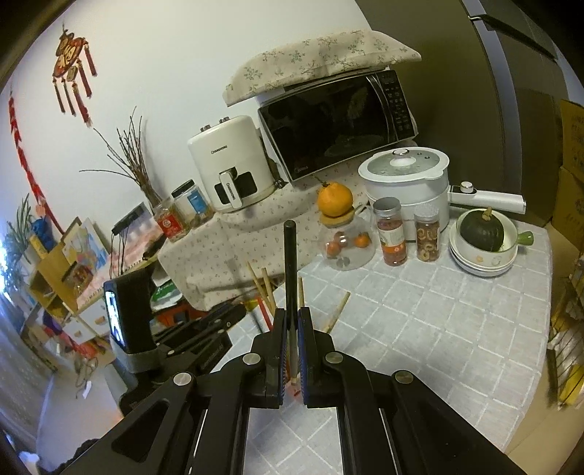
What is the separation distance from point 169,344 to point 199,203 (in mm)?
612

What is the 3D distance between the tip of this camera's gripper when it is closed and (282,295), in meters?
0.425

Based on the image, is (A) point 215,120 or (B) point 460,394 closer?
(B) point 460,394

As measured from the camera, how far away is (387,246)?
0.449 metres

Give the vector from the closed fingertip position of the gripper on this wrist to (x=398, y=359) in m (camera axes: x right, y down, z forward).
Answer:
(0.173, 0.133, 0.188)

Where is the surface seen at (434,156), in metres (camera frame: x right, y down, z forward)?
(0.340, -0.242, 0.427)

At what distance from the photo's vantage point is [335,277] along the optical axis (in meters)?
0.528

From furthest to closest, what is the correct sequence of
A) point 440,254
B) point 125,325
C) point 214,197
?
point 214,197
point 440,254
point 125,325

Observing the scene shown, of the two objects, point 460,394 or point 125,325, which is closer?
point 125,325

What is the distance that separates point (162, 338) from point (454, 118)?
36.91 inches

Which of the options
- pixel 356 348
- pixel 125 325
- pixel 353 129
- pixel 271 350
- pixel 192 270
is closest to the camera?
pixel 271 350

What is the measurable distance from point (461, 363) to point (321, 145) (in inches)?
24.16

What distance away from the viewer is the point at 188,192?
687 millimetres

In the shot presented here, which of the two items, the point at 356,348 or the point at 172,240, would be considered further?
the point at 172,240

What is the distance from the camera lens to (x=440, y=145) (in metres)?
0.657

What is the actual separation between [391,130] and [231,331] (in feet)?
2.401

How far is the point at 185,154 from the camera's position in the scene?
0.808m

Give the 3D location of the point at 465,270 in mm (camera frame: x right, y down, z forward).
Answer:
(363, 29, 371)

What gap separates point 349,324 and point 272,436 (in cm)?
25.5

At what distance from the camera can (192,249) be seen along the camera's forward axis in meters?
0.750

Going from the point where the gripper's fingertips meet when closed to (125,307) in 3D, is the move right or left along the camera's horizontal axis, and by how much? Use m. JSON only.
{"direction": "left", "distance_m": 0.118}

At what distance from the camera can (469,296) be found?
12.95 inches

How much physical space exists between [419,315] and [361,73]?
638 millimetres

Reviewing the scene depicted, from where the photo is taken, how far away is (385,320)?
15.11 inches

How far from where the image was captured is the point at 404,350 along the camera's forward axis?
324 millimetres

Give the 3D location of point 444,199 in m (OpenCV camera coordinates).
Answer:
(0.348, -0.132, 0.420)

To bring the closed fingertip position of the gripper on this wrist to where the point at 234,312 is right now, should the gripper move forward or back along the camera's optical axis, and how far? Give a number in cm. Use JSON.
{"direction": "forward", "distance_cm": 11.7}
